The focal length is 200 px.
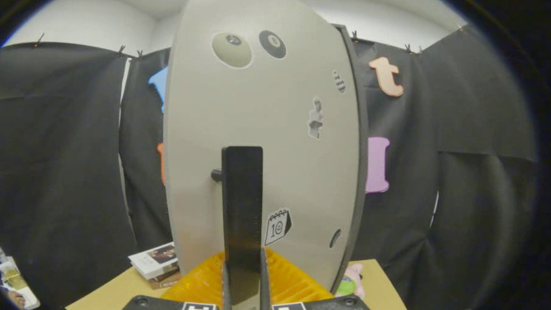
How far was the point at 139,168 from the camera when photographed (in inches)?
32.79

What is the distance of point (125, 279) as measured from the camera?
44.1 centimetres

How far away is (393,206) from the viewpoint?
0.775 meters

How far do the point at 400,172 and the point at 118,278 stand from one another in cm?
134.6

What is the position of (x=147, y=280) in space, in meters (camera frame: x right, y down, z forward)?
(-0.453, 0.527, 0.455)

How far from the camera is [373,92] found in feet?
2.598

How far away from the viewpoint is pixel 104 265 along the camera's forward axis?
54.8 centimetres

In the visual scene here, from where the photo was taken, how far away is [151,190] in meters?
0.832

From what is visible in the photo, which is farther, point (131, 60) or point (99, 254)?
point (131, 60)

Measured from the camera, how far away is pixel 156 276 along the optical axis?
0.470 meters

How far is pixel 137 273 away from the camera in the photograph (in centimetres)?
51.0

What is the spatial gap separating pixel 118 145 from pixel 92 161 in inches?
7.62

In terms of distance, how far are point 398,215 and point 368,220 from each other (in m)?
0.169

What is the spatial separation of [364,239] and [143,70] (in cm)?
156.0

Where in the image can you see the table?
(385,299)

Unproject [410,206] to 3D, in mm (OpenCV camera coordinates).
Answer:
(677, 256, 759)
